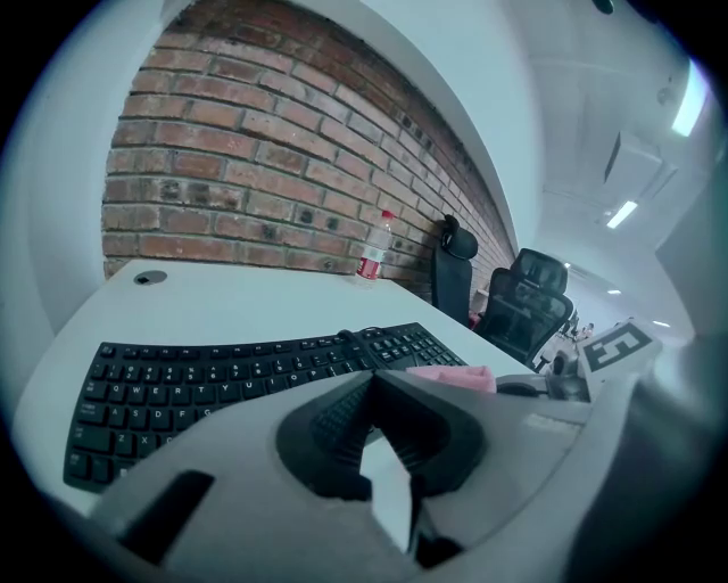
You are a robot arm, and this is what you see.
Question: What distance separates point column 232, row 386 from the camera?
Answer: 103 mm

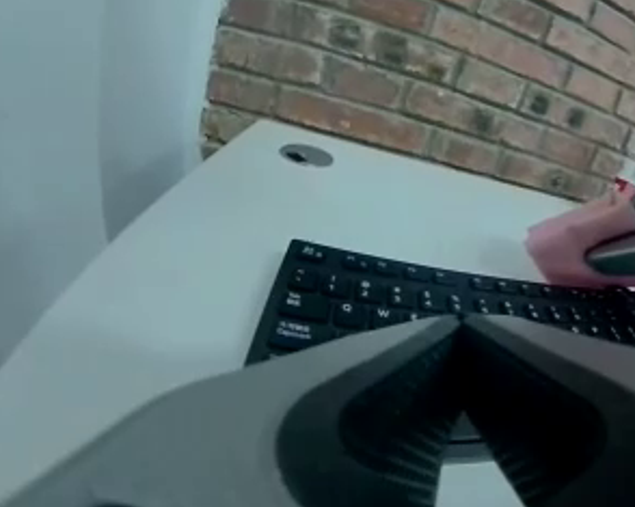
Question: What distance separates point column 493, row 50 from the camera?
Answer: 357 mm

